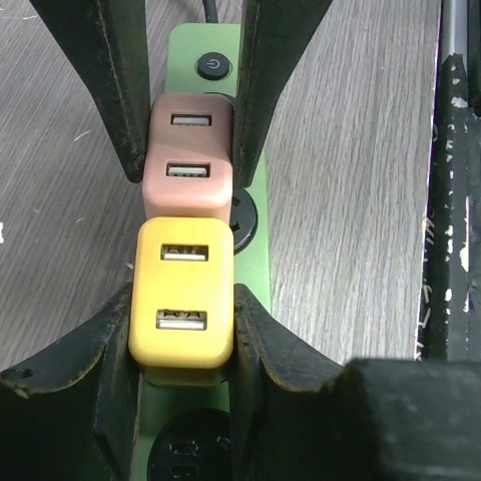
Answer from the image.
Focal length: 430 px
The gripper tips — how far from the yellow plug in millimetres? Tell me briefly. About 42 millimeters.
